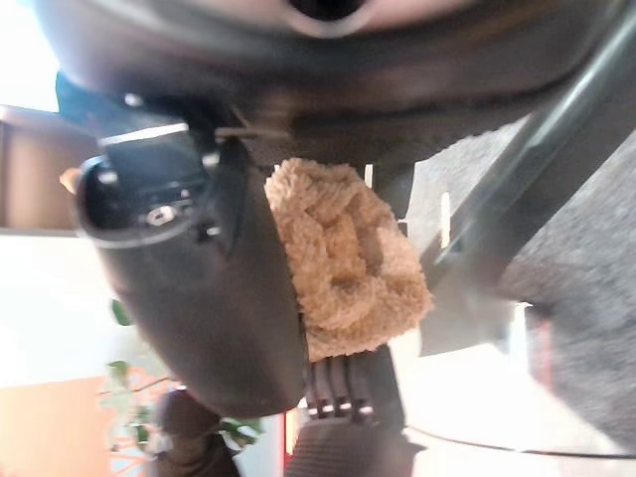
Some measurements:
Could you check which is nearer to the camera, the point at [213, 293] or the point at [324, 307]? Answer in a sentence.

In the depth comparison of the point at [213, 293] and the point at [324, 307], the closer one is the point at [213, 293].

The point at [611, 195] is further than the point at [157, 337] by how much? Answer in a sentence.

The depth of the point at [611, 195] minus the depth of the point at [157, 337] comes out to 140 millimeters.

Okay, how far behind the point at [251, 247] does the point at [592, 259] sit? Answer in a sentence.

The depth of the point at [592, 259] exceeds that of the point at [251, 247] by 153 millimeters.

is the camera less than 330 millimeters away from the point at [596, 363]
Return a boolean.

True

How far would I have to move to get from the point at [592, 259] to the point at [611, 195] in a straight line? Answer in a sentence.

The estimated distance from the point at [611, 195] to the point at [592, 259] is 47 millimeters.

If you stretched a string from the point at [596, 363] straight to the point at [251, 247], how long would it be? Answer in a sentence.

Measured point to point, the point at [596, 363] and the point at [251, 247] are 264 millimeters apart.

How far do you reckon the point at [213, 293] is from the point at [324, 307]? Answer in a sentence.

Measured point to point, the point at [213, 293] and the point at [324, 307] are 40 millimeters apart.

